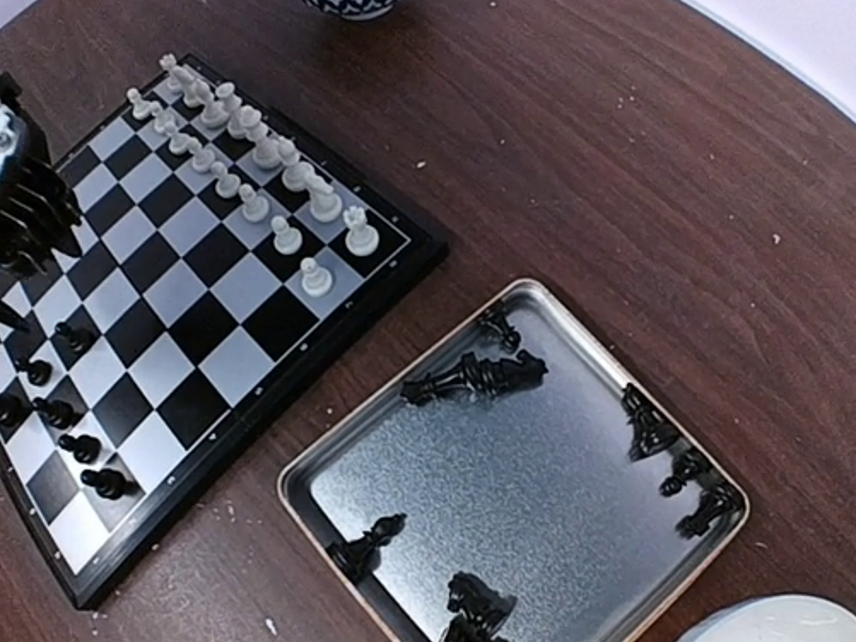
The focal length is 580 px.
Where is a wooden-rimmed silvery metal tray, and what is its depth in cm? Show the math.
Location: (520, 489)
Edges: (381, 625), (645, 388)
Size in pixels = sqrt((645 - 381)**2 + (625 - 388)**2) = 355 px
Physical size ~ 17.1 cm
Distance = focal length * physical size / size in pixels = 580 * 17.1 / 355 = 27.9 cm
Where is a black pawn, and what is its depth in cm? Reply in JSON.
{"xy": [110, 484], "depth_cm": 25.2}
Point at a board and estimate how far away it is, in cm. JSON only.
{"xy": [212, 338], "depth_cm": 28.5}
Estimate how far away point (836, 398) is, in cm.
28.6
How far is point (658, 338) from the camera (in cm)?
30.0
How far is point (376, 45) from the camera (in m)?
0.385
